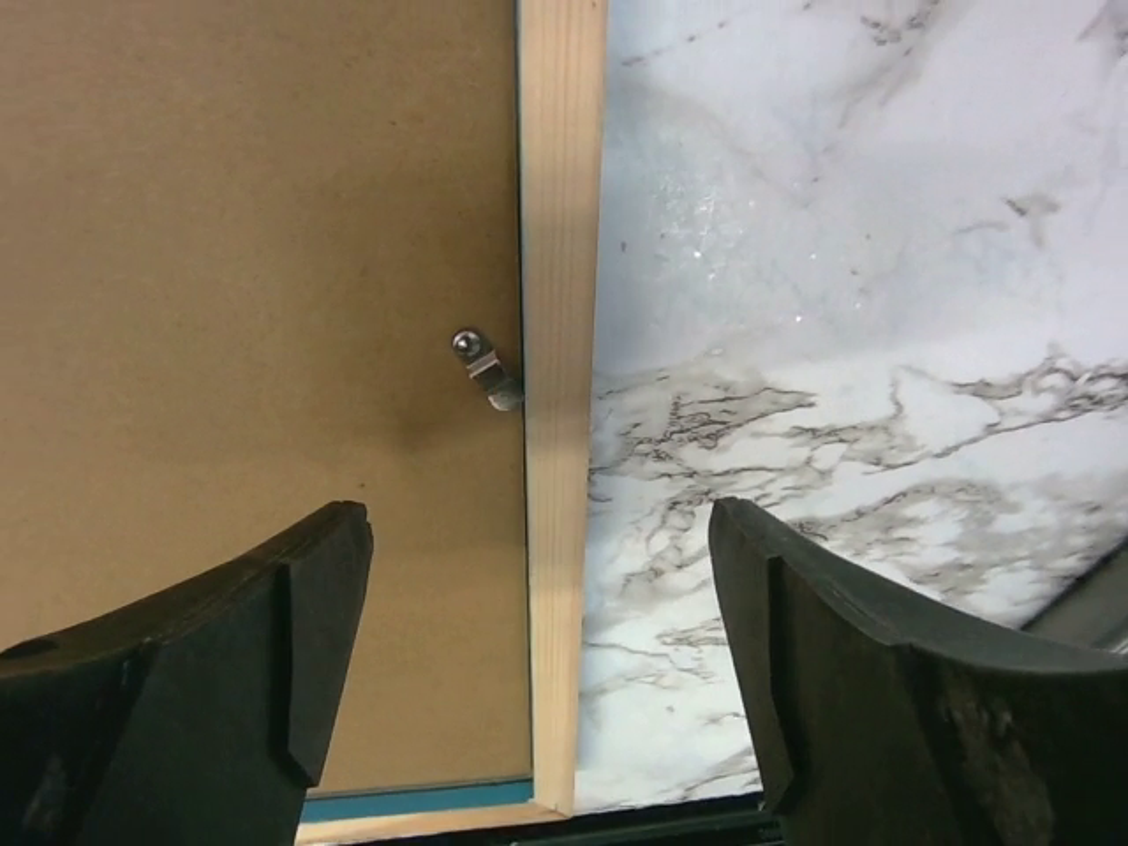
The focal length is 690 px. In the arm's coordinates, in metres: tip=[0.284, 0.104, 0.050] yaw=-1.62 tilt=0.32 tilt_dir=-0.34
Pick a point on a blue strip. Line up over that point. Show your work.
Blue strip: at (319, 809)
Going straight down, the gripper lands at: (533, 453)
Error right in the image: about -0.084 m
Error up in the image: about -0.151 m
Image right, in the arm's axes = (cos(yaw), sin(yaw)) = (cos(-1.62), sin(-1.62)) = (-0.049, -0.999)
Image up, in the arm's axes = (-sin(yaw), cos(yaw)) = (0.999, -0.049)
Move = error right * image right + error up * image up = -0.084 * (-0.049, -0.999) + (-0.151) * (0.999, -0.049) = (-0.147, 0.091) m
New position = tip + move = (0.284, 0.104) + (-0.147, 0.091) = (0.137, 0.195) m
Length of the move = sqrt((-0.147)^2 + 0.091^2) = 0.173 m
Already lined up (within 0.02 m)? 0.173 >= 0.02, so no
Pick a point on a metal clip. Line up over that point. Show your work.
Metal clip: at (471, 344)
Going straight down, the gripper lands at: (533, 453)
Error right in the image: about -0.013 m
Error up in the image: about 0.028 m
Image right, in the arm's axes = (cos(yaw), sin(yaw)) = (cos(-1.62), sin(-1.62)) = (-0.049, -0.999)
Image up, in the arm's axes = (-sin(yaw), cos(yaw)) = (0.999, -0.049)
Move = error right * image right + error up * image up = -0.013 * (-0.049, -0.999) + 0.028 * (0.999, -0.049) = (0.029, 0.012) m
New position = tip + move = (0.284, 0.104) + (0.029, 0.012) = (0.313, 0.116) m
Length of the move = sqrt(0.029^2 + 0.012^2) = 0.031 m
Already lined up (within 0.02 m)? 0.031 >= 0.02, so no
